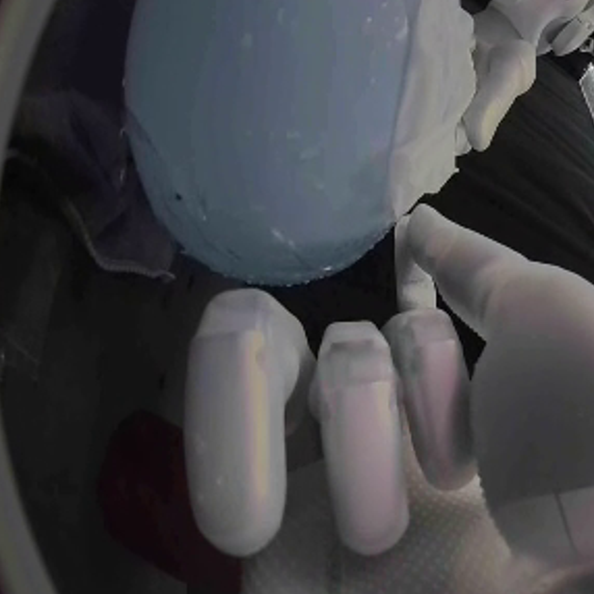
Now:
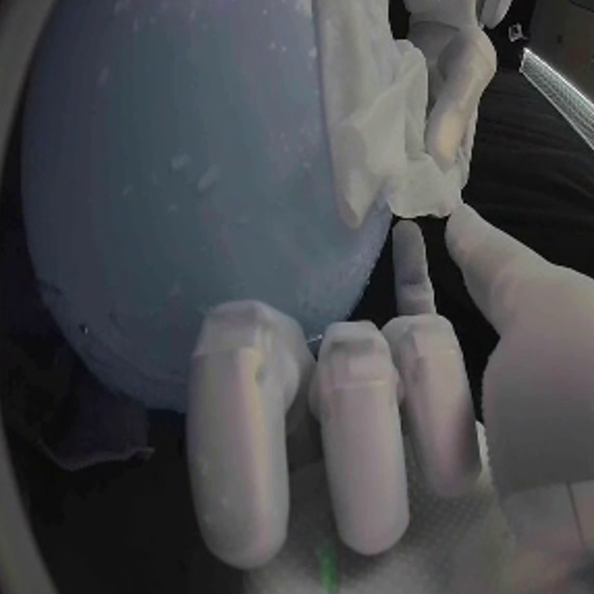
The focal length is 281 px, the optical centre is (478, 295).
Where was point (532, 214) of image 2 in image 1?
[542, 222]
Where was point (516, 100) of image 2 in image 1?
[565, 108]
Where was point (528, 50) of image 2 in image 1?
[593, 68]
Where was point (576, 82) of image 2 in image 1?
out of view
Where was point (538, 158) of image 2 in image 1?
[566, 174]
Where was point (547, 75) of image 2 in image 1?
out of view
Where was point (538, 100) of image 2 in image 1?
[585, 120]
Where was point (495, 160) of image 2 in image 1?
[526, 156]
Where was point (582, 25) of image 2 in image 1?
out of view
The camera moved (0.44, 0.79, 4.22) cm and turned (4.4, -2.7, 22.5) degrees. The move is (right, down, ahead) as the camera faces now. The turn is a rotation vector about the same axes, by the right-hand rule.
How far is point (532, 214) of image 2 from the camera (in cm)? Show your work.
Same point in image 1: (542, 222)
Lens distortion: too large to triangulate
Depth by eye ≈ 112.5 cm
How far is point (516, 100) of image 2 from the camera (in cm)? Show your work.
Same point in image 1: (565, 108)
Lens distortion: too large to triangulate
Depth by eye ≈ 182.6 cm
